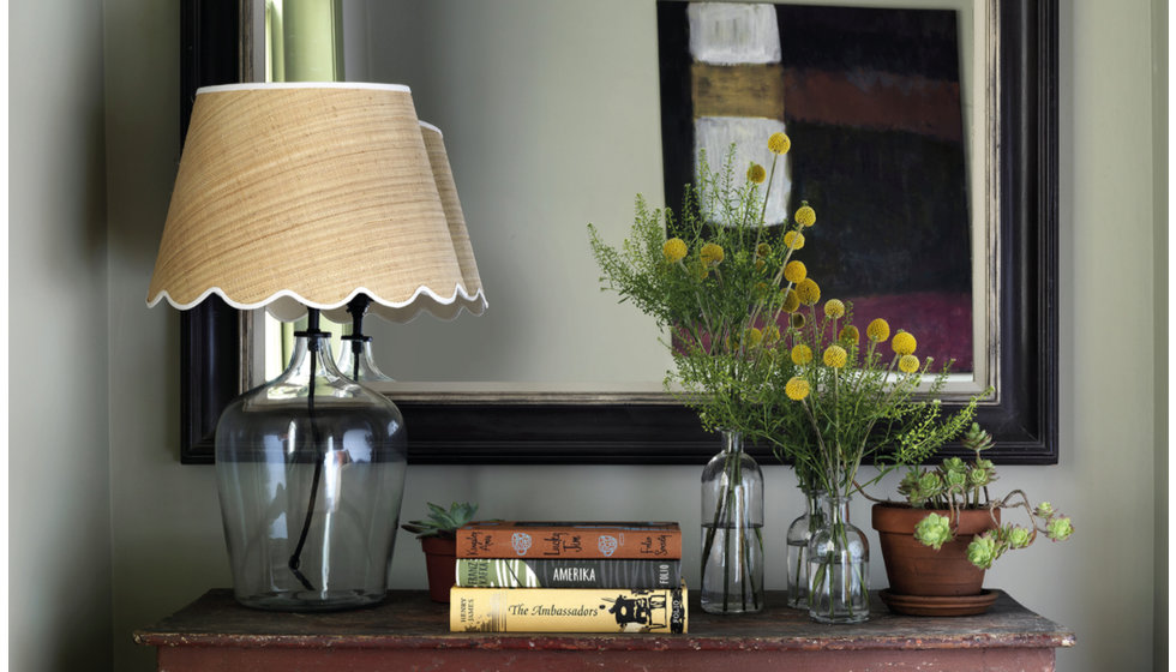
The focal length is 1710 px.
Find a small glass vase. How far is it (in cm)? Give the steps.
Location: (732, 529)
Edge pixels: (732, 433), (732, 611)
Size in the image = 611 - 433 = 178 px
Actual size ~ 16.2 cm
Depth = focal length * actual size / size in the image = 1710 * 16.2 / 178 = 155.6 cm
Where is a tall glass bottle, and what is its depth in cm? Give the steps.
Location: (310, 486)
Edge pixels: (307, 609), (312, 328)
Size in the image = sqrt((312 - 307)**2 + (609 - 328)**2) = 281 px
Actual size ~ 25.5 cm
Depth = focal length * actual size / size in the image = 1710 * 25.5 / 281 = 155.2 cm
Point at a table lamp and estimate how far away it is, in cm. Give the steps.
Location: (295, 259)
Edge pixels: (306, 83), (313, 609)
Size in the image = sqrt((313 - 306)**2 + (609 - 83)**2) = 526 px
Actual size ~ 45.3 cm
Depth = focal length * actual size / size in the image = 1710 * 45.3 / 526 = 147.3 cm
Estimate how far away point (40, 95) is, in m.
1.547
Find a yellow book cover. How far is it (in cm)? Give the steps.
Location: (567, 611)
Edge pixels: (449, 609), (684, 611)
Size in the image = sqrt((684 - 449)**2 + (611 - 609)**2) = 235 px
Actual size ~ 20.0 cm
Depth = focal length * actual size / size in the image = 1710 * 20.0 / 235 = 145.5 cm
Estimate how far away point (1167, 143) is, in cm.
170.3
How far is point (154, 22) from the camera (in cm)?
171.8
